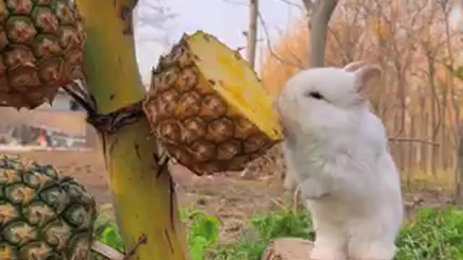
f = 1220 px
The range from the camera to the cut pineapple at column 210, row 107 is 88.3 cm.
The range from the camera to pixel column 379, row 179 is 113.5 cm.
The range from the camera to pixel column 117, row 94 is 95.0 cm.
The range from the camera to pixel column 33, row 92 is 85.8 cm.
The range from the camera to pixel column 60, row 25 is 85.9 cm.
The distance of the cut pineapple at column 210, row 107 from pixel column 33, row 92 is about 12.7 cm.
